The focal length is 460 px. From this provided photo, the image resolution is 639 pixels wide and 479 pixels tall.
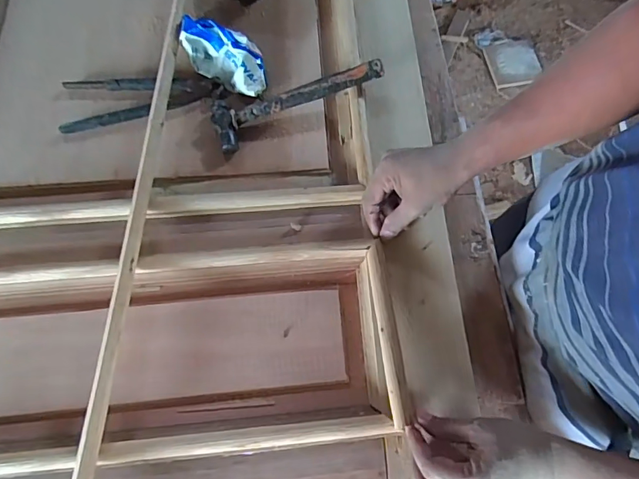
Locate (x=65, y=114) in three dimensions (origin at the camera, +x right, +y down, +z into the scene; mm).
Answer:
(-358, -178, 679)

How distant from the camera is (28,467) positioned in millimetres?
485

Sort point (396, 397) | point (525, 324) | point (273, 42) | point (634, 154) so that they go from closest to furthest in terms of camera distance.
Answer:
point (634, 154) < point (396, 397) < point (525, 324) < point (273, 42)

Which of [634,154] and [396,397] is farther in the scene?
[396,397]

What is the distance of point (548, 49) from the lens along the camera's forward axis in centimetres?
183.1

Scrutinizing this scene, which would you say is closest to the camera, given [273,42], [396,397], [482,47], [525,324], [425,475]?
[425,475]

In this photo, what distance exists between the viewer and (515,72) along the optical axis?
174.1cm

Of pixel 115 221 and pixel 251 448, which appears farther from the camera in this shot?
pixel 115 221

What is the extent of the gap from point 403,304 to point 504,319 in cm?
17.7

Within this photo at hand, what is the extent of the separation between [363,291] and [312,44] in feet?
1.31

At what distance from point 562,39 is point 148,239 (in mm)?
1958

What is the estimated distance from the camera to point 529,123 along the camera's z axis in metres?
0.45

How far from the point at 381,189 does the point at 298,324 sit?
186mm

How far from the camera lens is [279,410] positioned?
514mm

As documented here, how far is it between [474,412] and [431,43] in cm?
62.9

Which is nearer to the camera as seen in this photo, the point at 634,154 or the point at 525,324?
the point at 634,154

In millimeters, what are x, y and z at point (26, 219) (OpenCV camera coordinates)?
(-356, -25, 589)

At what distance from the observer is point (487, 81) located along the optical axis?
179.4cm

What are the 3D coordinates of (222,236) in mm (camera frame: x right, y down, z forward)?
(-120, -4, 580)

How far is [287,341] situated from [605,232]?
13.81 inches

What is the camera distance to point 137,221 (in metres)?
0.56

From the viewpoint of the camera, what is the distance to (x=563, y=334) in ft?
1.37

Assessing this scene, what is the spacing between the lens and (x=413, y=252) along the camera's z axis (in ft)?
1.84
